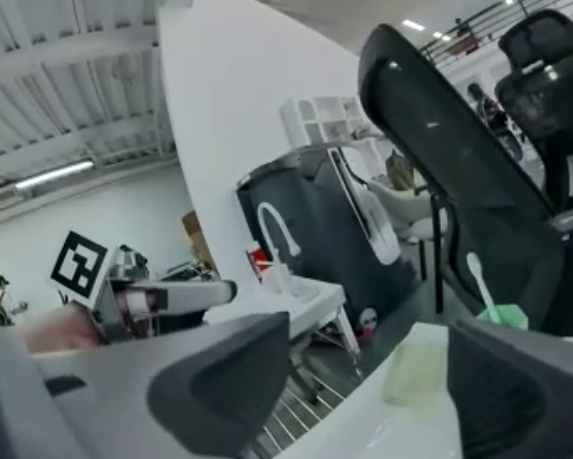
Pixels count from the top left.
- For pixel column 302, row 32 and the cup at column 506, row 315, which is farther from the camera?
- pixel column 302, row 32
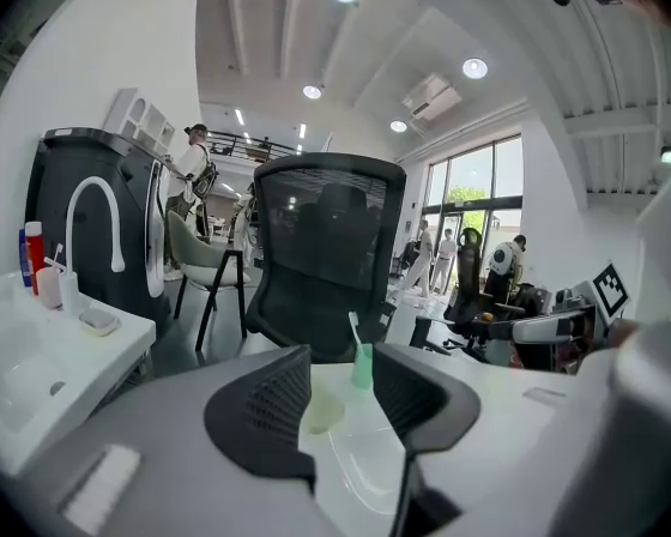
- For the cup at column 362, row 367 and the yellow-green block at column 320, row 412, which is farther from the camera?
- the cup
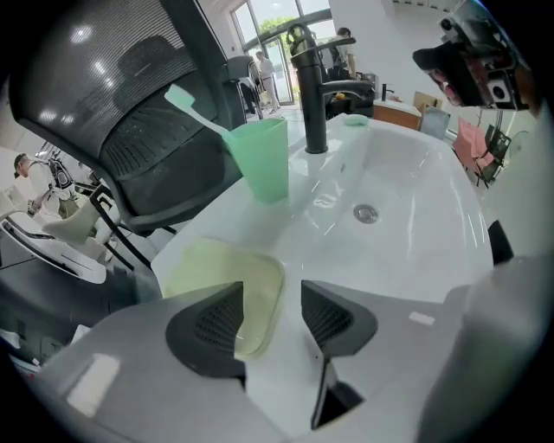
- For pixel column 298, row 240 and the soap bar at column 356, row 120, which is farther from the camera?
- the soap bar at column 356, row 120
